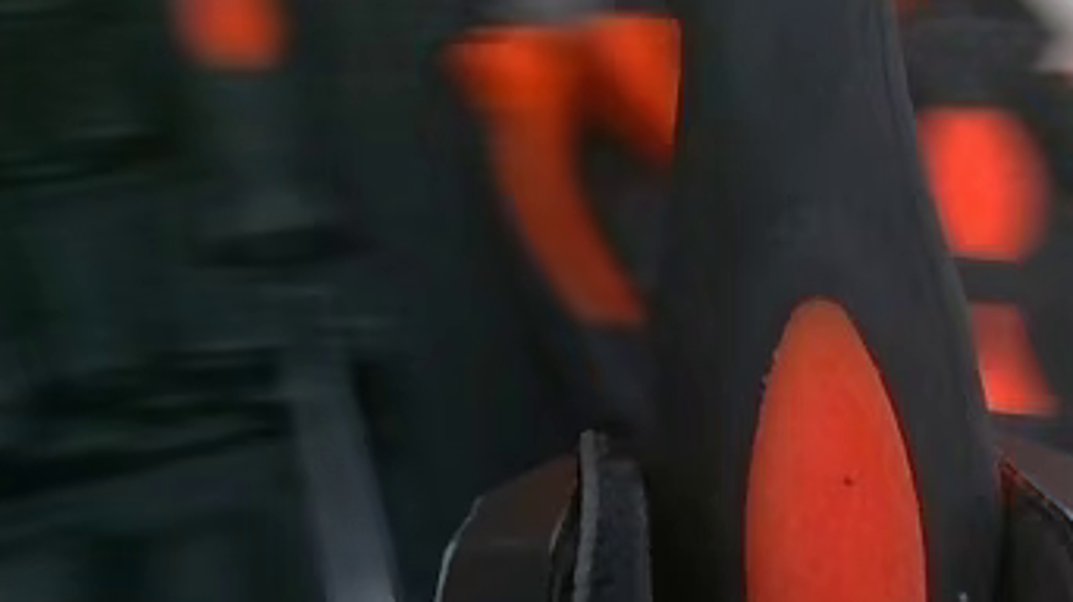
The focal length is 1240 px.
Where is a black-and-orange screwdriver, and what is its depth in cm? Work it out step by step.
Pixel: (817, 221)
Opposite edges: (658, 436), (987, 419)
Size in the image = sqrt((987 - 658)^2 + (436 - 419)^2) = 329 px
True size ≈ 2.2 cm
Distance from the camera = focal length * true size / size in the image = 1240 * 2.2 / 329 = 8.3 cm
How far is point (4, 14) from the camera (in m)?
0.28
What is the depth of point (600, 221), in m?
0.24
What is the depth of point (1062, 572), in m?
0.07
